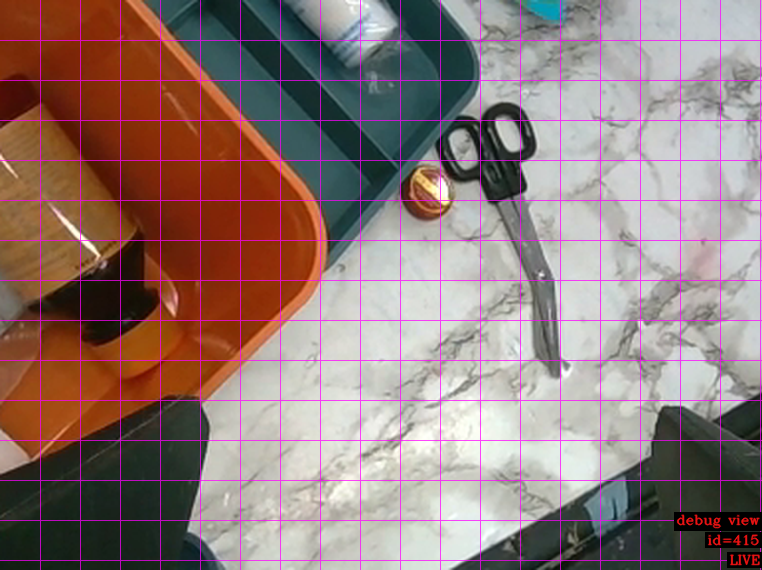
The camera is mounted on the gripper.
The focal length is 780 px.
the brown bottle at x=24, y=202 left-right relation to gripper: left
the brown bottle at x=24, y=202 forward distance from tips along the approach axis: 95 mm
